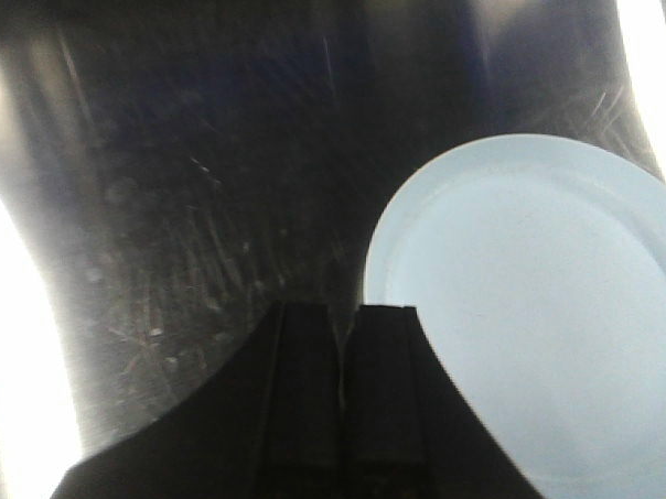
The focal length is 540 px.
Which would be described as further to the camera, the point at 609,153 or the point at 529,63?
the point at 529,63

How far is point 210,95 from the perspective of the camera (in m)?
0.322

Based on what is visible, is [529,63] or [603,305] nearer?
[603,305]

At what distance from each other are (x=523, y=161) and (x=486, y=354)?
4.38 inches

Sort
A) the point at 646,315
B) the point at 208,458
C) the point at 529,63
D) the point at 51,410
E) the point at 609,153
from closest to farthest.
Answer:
the point at 208,458 < the point at 51,410 < the point at 646,315 < the point at 609,153 < the point at 529,63

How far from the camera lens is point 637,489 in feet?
0.785

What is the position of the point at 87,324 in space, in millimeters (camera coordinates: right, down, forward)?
(-118, 36, 266)

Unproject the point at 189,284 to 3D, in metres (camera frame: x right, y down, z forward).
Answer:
(-0.073, 0.018, 0.277)

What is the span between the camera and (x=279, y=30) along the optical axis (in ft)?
1.129

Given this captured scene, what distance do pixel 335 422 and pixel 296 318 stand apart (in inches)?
1.02

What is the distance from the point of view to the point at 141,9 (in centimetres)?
34.4

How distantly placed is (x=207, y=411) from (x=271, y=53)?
0.298 metres

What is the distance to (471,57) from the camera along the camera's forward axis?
345mm

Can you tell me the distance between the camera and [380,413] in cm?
8.2

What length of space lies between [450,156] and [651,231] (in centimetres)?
11.6

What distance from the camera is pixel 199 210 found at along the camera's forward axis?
0.293 metres

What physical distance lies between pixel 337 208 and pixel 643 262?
0.165m

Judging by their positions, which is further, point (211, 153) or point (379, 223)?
point (211, 153)

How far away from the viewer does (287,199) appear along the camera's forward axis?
0.975ft

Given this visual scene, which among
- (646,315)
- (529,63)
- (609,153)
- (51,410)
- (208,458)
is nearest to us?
(208,458)

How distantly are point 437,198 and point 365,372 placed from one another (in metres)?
0.221

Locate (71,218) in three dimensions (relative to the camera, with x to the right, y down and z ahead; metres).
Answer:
(-0.138, -0.016, 0.288)

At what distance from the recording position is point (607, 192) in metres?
0.305
